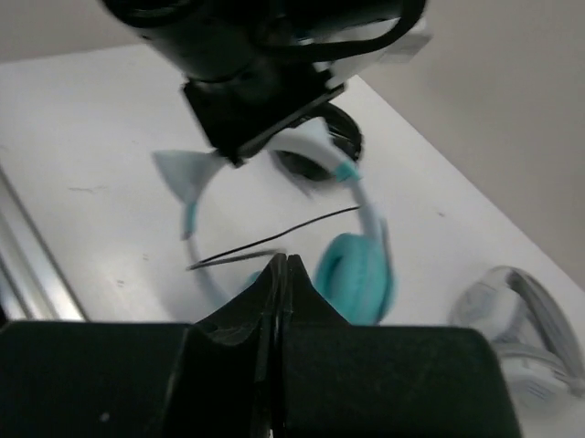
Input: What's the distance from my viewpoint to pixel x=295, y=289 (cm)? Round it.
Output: about 10cm
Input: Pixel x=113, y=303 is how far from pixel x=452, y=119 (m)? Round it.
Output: about 0.66m
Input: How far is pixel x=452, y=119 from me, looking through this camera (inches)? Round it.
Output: about 28in
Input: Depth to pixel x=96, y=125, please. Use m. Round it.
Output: about 0.52m
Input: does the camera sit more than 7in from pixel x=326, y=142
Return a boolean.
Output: true
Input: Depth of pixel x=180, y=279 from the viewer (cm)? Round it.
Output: about 44cm
